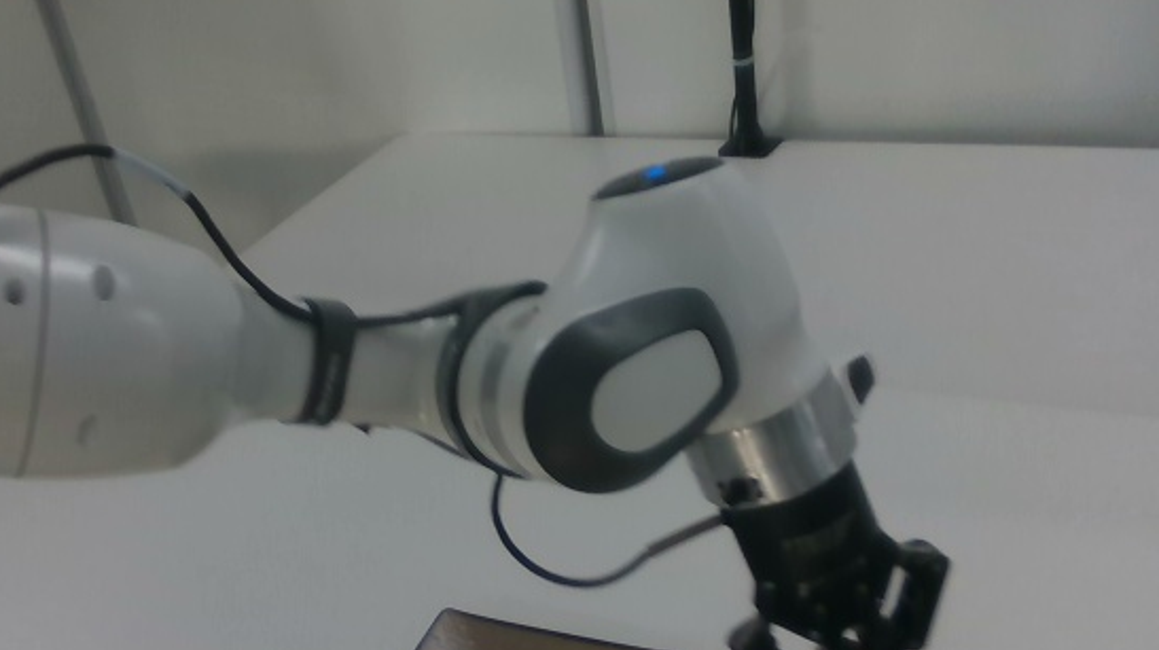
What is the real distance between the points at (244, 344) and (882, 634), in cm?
39.3
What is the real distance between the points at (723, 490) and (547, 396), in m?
0.14
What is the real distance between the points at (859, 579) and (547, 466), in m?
0.22
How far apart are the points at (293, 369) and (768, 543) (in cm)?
26.4
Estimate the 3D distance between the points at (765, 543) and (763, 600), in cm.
5.6
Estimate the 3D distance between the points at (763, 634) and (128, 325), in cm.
40.4
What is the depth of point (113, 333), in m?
0.48
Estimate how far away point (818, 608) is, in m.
0.70
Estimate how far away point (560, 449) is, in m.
0.59
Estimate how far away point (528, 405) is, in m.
0.59
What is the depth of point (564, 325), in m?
0.59
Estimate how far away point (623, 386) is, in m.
0.58
